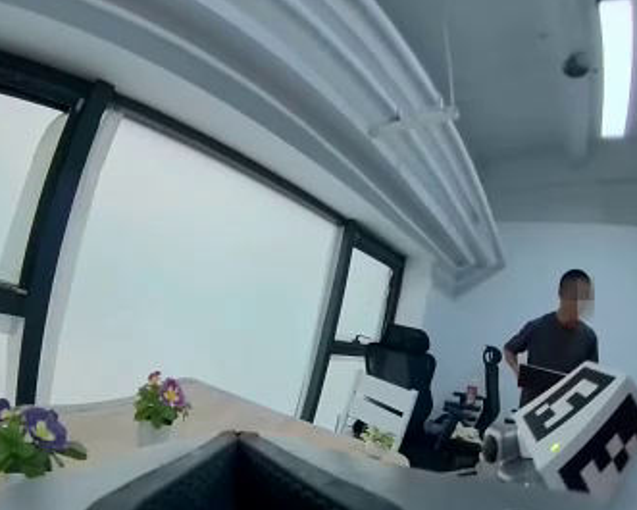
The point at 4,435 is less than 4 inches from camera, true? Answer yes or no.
no
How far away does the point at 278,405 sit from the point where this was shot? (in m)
Its depth is about 1.696 meters.
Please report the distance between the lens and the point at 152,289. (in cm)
That's 109.4 centimeters.
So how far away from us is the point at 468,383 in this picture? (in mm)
Its depth is about 2885 millimeters.
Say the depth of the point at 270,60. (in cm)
108.5 centimeters.
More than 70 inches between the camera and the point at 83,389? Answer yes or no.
no
